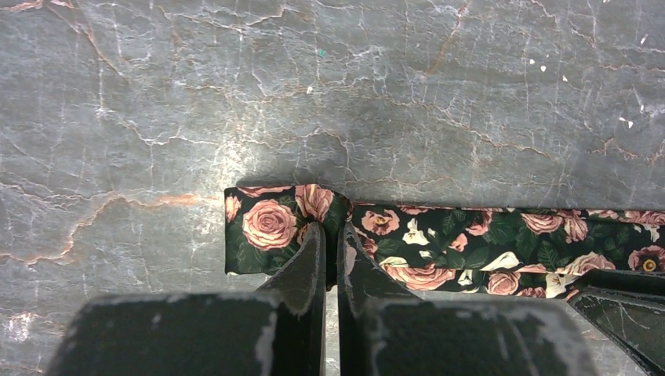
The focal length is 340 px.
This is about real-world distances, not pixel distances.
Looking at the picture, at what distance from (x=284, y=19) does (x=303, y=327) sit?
15.4 cm

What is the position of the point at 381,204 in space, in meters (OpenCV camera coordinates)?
(0.022, 0.008, 0.174)

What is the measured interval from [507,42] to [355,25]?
78mm

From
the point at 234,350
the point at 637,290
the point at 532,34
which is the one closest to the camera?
the point at 234,350

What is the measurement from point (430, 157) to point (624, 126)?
0.363 ft

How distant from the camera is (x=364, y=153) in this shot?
175 millimetres

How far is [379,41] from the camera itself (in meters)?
0.166

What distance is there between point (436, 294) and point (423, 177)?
68mm

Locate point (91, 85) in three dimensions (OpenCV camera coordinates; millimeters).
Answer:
(-116, -49, 158)

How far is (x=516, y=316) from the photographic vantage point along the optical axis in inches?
1.27

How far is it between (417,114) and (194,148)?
0.373 feet

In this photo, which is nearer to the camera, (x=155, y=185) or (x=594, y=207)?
(x=155, y=185)

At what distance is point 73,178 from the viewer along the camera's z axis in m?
0.165

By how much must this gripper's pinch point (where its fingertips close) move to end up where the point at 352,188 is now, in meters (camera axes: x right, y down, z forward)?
(0.010, -0.019, 0.028)

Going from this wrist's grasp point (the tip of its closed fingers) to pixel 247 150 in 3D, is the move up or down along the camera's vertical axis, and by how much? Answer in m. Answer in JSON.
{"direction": "up", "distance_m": 0.038}

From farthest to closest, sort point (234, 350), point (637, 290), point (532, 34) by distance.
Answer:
point (532, 34)
point (637, 290)
point (234, 350)

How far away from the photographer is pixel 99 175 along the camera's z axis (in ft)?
0.544

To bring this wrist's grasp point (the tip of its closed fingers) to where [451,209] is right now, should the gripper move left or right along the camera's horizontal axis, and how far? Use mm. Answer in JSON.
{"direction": "right", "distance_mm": 61}

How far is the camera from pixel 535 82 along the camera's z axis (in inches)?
6.92

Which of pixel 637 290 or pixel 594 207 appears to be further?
pixel 594 207

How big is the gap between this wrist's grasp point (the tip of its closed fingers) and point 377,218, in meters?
0.031

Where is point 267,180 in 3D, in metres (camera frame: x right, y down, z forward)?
(-0.036, -0.004, 0.173)

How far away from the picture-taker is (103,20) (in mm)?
154

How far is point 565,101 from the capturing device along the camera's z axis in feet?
0.587

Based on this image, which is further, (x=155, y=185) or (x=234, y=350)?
(x=155, y=185)

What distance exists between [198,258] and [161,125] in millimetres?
70

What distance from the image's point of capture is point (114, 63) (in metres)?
0.157
